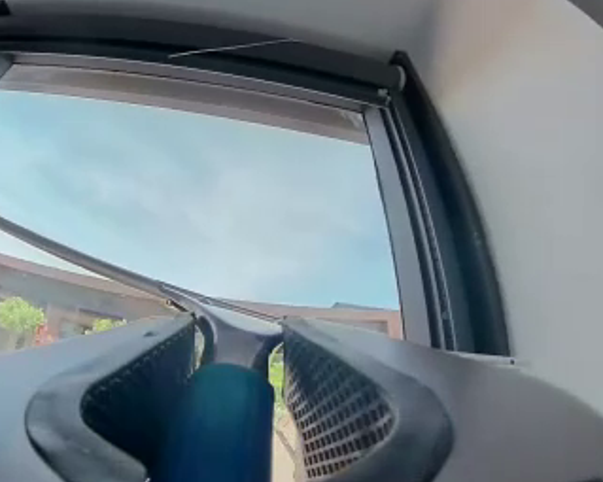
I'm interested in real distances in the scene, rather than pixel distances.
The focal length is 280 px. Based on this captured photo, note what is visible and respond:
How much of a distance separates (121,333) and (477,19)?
53.1cm

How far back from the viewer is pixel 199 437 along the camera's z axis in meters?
0.08

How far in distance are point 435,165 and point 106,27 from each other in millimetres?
573

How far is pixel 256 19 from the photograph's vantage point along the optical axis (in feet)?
1.42

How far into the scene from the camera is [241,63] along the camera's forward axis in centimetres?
38.6

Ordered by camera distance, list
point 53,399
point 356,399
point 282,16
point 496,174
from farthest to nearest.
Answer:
point 282,16, point 496,174, point 356,399, point 53,399

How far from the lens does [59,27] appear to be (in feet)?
0.93

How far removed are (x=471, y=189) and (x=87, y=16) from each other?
2.231 feet

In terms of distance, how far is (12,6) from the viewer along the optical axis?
0.906 ft

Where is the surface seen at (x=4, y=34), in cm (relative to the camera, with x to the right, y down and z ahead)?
(-52.6, -35.1, 25.1)

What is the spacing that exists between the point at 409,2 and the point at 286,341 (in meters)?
0.59

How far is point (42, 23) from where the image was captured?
0.27m

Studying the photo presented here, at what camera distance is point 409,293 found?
15.48 inches

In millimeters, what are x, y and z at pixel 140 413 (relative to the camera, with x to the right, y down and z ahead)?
(-46, 56, 77)

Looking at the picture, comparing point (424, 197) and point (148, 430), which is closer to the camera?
point (148, 430)

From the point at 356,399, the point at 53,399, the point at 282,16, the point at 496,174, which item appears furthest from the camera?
the point at 282,16

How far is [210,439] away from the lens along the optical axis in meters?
0.08

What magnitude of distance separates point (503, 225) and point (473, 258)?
54 millimetres

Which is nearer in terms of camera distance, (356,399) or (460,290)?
(356,399)

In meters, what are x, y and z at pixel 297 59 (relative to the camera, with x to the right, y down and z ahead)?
(0.004, -0.294, 0.410)

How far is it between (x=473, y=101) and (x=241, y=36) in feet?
1.22

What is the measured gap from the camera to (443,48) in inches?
15.73

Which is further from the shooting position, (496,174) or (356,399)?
(496,174)
